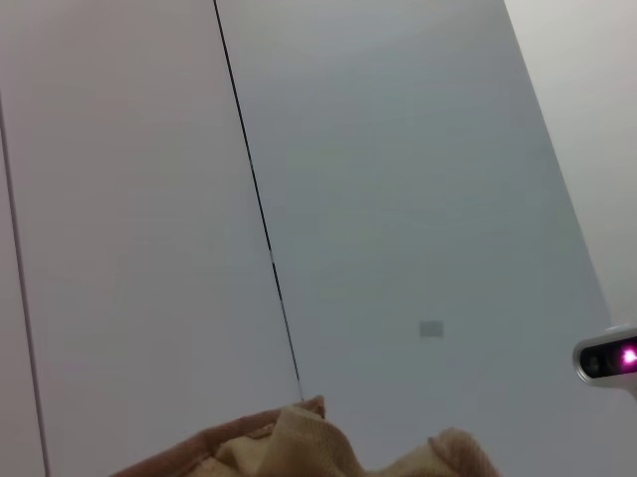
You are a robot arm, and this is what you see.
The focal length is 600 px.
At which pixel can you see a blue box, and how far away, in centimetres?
not in view

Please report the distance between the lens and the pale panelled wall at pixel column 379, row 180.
79.0 cm

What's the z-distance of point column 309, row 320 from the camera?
81.5 cm

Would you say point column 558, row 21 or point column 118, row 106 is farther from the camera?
point column 558, row 21

